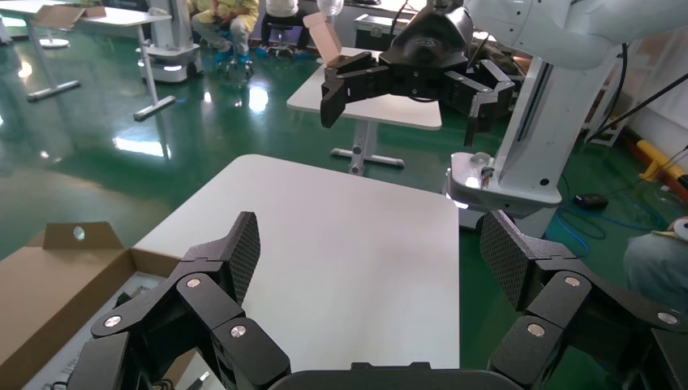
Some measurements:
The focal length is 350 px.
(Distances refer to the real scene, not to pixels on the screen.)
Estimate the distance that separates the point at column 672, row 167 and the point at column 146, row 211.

approx 396.7 cm

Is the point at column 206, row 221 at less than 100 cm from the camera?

yes

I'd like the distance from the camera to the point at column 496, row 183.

Around 192.5 cm.

